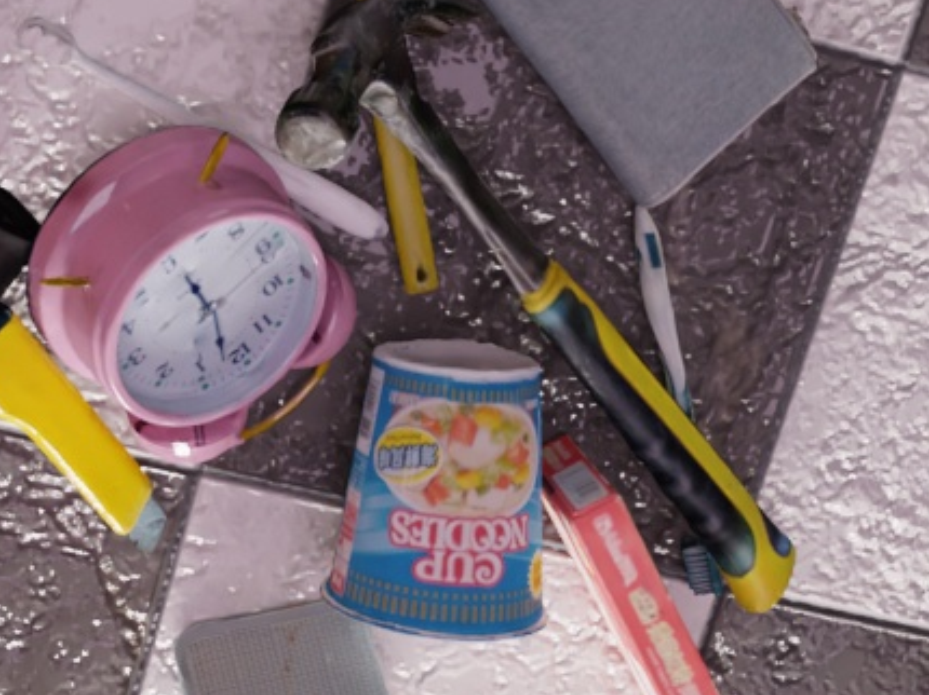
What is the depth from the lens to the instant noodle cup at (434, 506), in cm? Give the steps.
Opposite edges: (434, 340), (434, 636)
Physical span parallel to the image plane ≈ 12.6 cm
Apparent span = 636 - 340 = 296 px
Focal length ≈ 1980 px
Distance = focal length × physical span / apparent span = 1980 × 12.6 / 296 = 84.3 cm
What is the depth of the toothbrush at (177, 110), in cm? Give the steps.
Opposite edges: (26, 22), (383, 235)
Physical span parallel to the image plane ≈ 17.4 cm
Apparent span = √((383 - 26)² + (235 - 22)²) = 416 px
Distance = focal length × physical span / apparent span = 1980 × 17.4 / 416 = 82.8 cm
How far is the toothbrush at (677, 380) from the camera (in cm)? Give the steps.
Opposite edges: (643, 207), (705, 597)
Physical span parallel to the image plane ≈ 17.5 cm
Apparent span = √((705 - 643)² + (597 - 207)²) = 395 px
Distance = focal length × physical span / apparent span = 1980 × 17.5 / 395 = 87.7 cm
